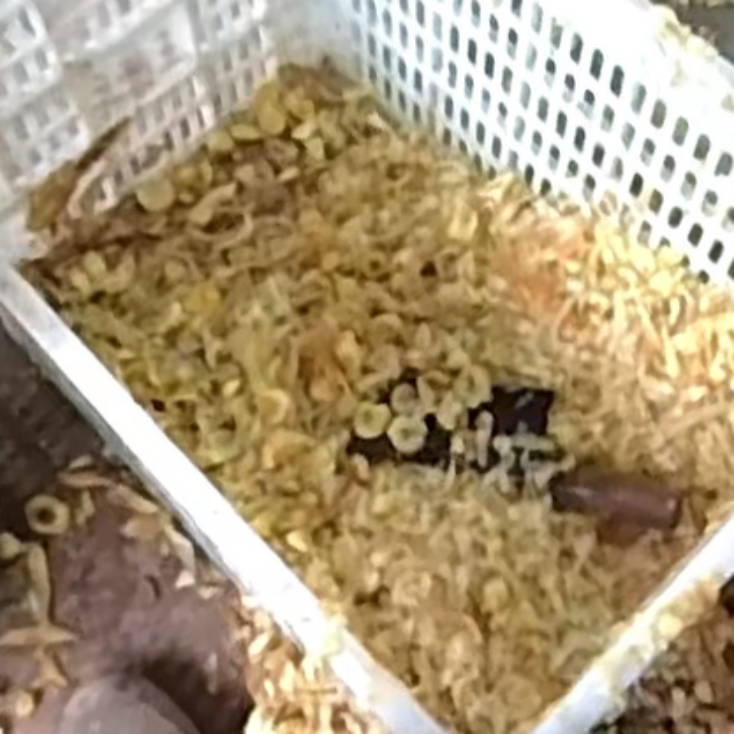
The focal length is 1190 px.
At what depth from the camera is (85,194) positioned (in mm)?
880

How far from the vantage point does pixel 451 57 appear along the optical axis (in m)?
0.819

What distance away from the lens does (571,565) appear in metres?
0.720

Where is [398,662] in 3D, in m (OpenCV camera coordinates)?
(0.019, 0.177, 0.719)

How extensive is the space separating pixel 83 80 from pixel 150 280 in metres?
0.158

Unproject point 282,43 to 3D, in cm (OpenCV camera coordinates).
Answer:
(-6.6, -25.6, 93.1)

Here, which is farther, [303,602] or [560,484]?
[560,484]

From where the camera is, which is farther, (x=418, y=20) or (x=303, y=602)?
(x=418, y=20)

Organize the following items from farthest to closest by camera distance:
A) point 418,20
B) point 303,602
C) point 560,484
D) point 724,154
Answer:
point 418,20
point 560,484
point 724,154
point 303,602

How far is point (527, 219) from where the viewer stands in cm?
82.3

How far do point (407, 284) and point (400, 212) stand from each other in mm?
69

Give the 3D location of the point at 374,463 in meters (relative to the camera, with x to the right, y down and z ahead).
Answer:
(0.005, 0.063, 0.778)

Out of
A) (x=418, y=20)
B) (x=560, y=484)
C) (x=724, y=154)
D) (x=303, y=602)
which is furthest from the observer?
(x=418, y=20)

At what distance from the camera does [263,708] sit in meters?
0.765

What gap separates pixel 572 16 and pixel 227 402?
1.116 ft

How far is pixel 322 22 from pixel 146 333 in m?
0.284

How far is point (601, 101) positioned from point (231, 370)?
306 mm

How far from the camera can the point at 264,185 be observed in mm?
914

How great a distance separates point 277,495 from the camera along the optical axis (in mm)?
782

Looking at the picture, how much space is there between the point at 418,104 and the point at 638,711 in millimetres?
465

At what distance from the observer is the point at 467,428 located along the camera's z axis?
765mm

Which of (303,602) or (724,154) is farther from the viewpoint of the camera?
(724,154)

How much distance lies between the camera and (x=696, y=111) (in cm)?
64.8
